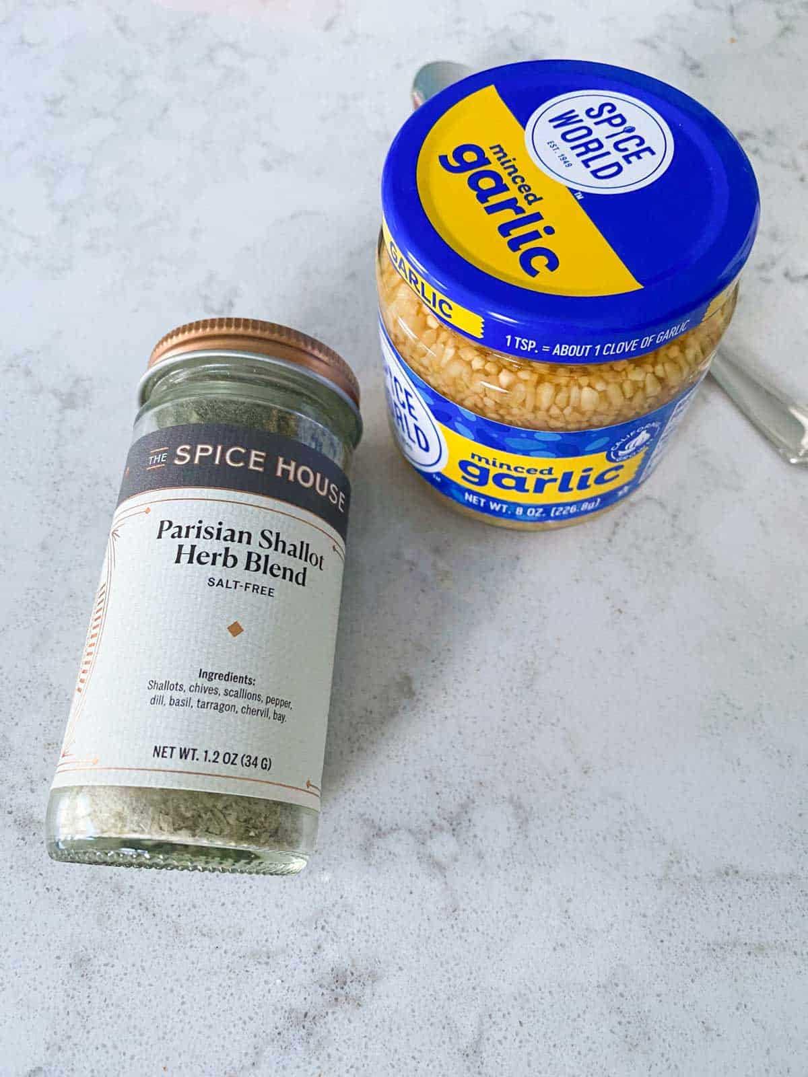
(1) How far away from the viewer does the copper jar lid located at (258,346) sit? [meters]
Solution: It's roughly 0.291 meters from the lens.
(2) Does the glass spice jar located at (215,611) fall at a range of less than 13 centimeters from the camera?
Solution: No.
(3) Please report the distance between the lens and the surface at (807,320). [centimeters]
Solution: 35.4 centimeters or so.
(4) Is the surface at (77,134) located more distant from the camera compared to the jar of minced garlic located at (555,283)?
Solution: Yes.
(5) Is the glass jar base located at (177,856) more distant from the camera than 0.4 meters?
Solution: No.
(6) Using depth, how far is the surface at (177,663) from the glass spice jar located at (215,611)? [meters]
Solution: roughly 0.012 meters
